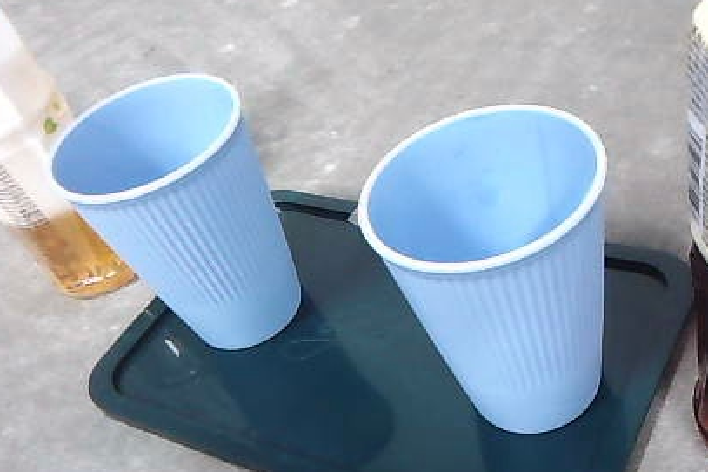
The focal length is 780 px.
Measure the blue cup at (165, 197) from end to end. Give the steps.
Real size ≈ 12.2 cm
Edges: (129, 89), (217, 348)
Apparent size = √((217 - 129)² + (348 - 89)²) = 274 px
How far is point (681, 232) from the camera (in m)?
0.373
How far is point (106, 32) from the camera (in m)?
0.663
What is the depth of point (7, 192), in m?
0.374
